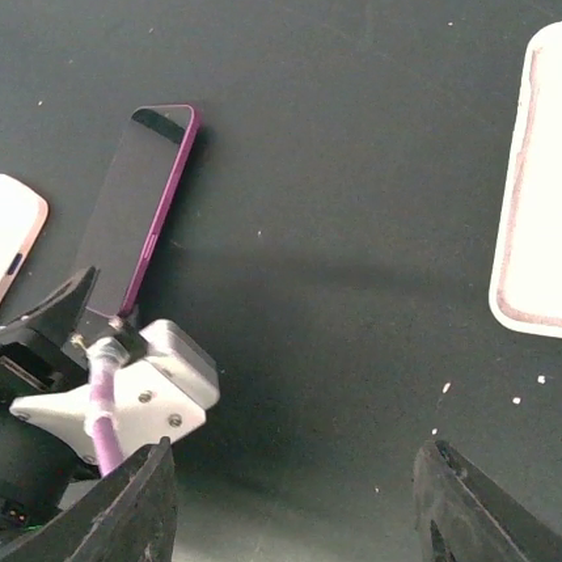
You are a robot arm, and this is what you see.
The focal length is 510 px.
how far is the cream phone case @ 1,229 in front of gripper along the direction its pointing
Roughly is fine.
Approx. 12 in
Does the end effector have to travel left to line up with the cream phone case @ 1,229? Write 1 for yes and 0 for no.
1
